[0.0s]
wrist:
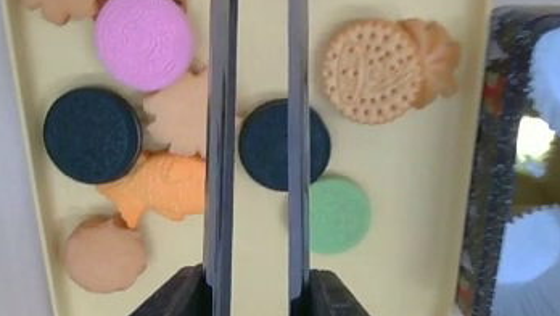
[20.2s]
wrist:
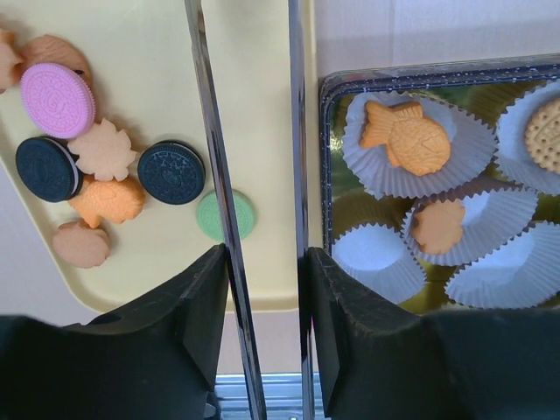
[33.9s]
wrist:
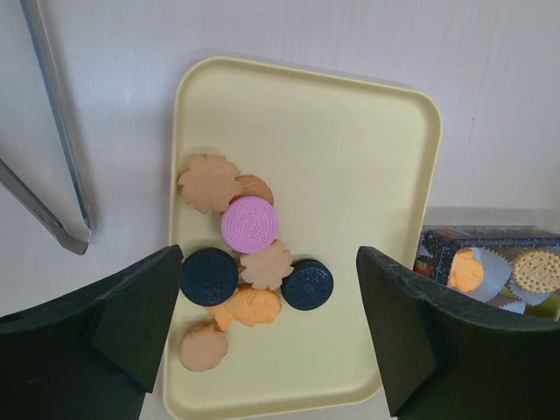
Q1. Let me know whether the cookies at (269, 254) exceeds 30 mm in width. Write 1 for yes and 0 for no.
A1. 1

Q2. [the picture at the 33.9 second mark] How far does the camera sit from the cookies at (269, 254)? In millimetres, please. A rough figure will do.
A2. The estimated depth of the cookies at (269, 254) from the camera is 280 mm.

